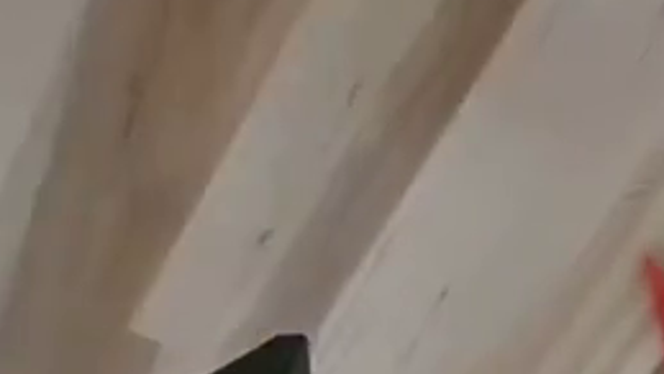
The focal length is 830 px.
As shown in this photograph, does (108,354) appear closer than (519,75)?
No

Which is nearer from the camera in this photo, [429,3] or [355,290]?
[429,3]

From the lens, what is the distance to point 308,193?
8.46 inches

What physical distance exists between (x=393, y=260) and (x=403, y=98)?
0.043 meters

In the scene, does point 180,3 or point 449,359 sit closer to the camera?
point 180,3

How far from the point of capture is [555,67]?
20.3cm

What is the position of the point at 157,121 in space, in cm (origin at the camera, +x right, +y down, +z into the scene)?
(-4.2, -1.6, 21.2)

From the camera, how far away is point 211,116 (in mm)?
211

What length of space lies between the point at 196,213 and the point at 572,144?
3.85 inches

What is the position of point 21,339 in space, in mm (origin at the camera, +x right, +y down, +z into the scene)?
(-81, 41, 230)

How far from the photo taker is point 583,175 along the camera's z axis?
21.0 centimetres

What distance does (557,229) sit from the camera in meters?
0.214

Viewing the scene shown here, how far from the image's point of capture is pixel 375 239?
8.56 inches

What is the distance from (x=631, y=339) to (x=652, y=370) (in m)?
0.012

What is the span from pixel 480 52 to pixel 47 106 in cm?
10.5

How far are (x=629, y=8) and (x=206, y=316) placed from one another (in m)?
0.134

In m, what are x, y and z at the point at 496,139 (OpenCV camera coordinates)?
(0.042, -0.012, 0.209)

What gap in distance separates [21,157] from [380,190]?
0.290 ft

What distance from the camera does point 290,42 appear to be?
0.205 meters

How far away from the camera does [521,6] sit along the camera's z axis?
0.199 meters

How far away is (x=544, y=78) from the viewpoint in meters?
0.204
